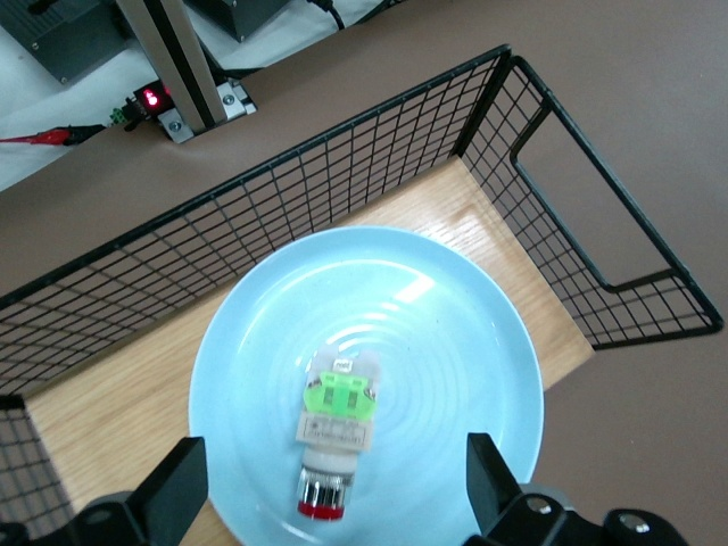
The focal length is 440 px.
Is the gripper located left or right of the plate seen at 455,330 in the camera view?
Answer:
left
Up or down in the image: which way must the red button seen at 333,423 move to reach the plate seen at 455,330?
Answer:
up
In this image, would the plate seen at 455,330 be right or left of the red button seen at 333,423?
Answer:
right
